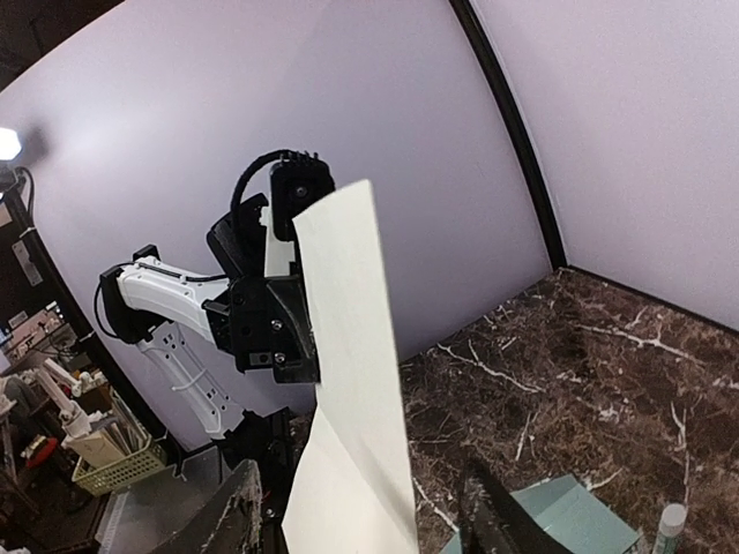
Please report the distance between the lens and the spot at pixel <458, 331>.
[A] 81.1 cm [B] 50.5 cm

A

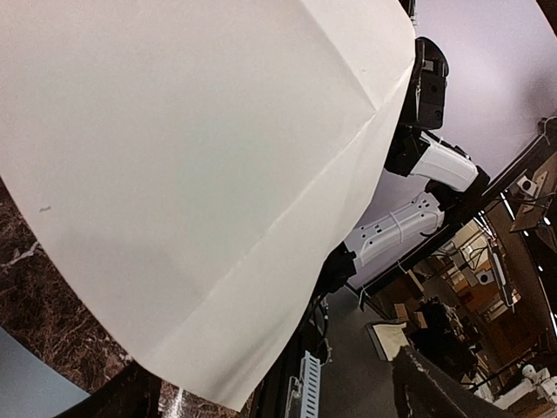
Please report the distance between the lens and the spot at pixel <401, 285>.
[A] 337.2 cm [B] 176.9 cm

A

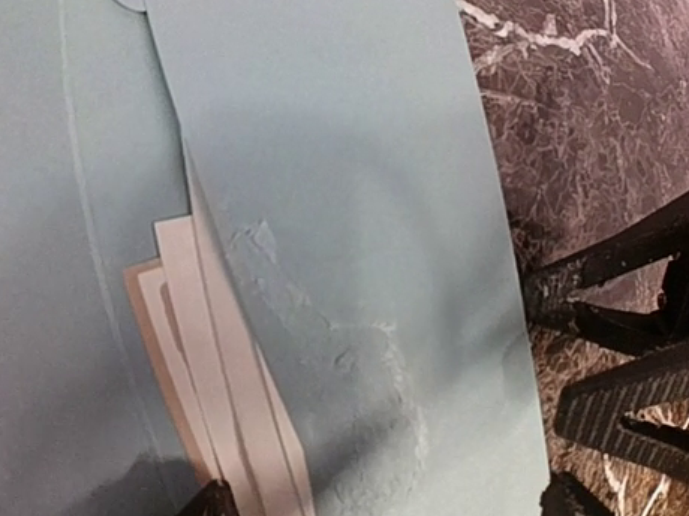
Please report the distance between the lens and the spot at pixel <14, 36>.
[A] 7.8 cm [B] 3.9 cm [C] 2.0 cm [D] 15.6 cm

A

